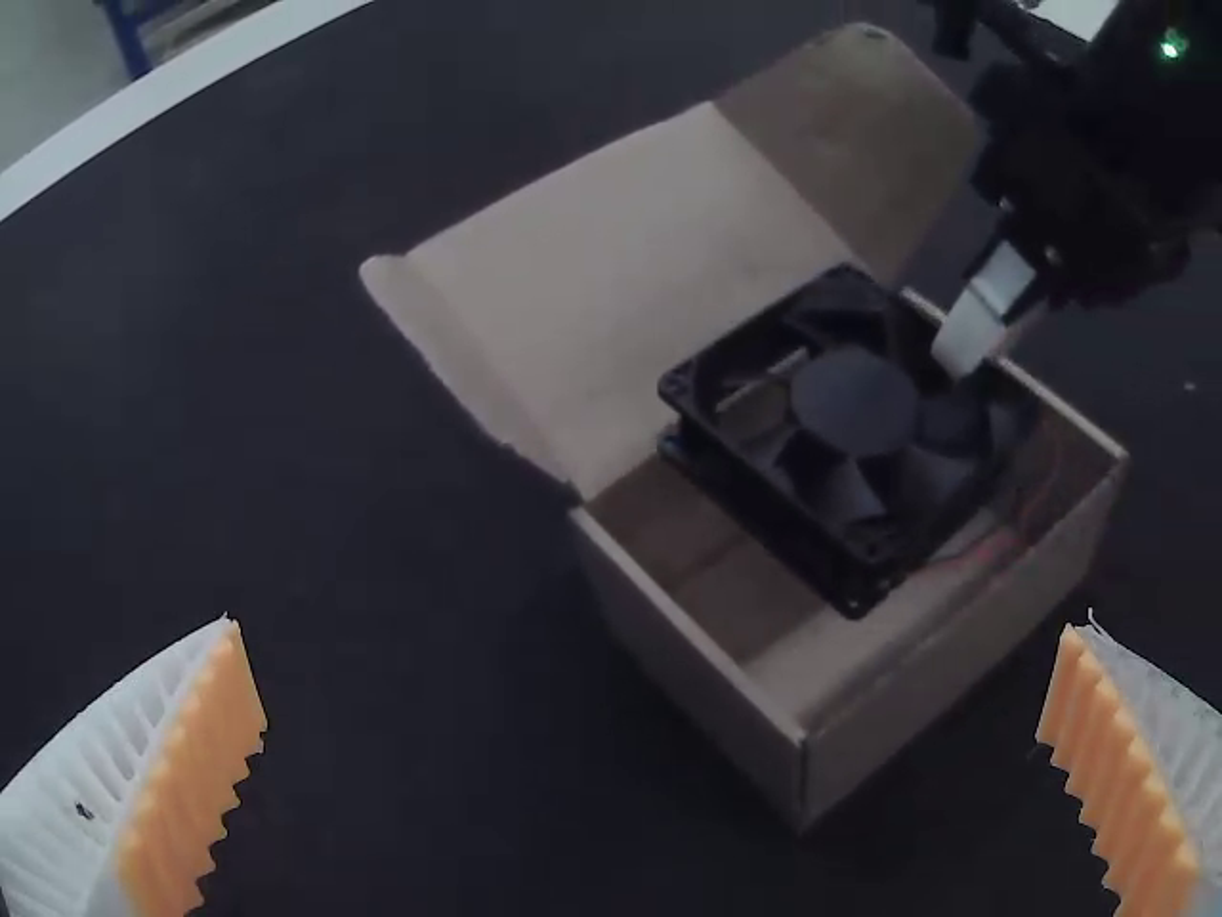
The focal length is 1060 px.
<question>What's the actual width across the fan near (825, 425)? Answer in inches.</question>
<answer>Looks like 4.1 inches.</answer>
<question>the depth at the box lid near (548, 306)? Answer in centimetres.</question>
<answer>I'd estimate 40.2 centimetres.</answer>
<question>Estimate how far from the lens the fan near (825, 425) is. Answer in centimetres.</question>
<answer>34.3 centimetres, roughly.</answer>
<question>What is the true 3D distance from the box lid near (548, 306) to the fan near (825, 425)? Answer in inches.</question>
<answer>Best guess: 4.9 inches.</answer>
